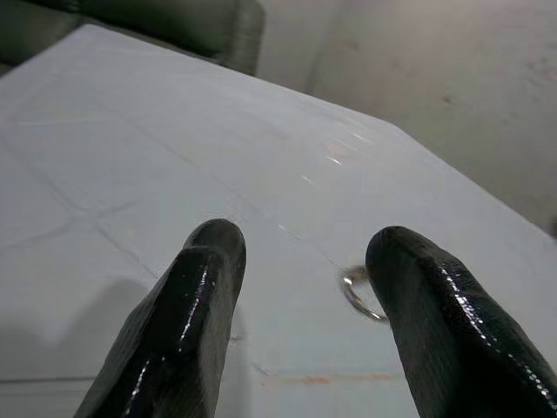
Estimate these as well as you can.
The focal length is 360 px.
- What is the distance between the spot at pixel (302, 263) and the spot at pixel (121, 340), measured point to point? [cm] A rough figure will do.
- 17cm
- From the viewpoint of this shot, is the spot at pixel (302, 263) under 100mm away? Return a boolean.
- False
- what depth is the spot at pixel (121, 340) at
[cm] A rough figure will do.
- 6cm
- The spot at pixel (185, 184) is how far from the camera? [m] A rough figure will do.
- 0.26m
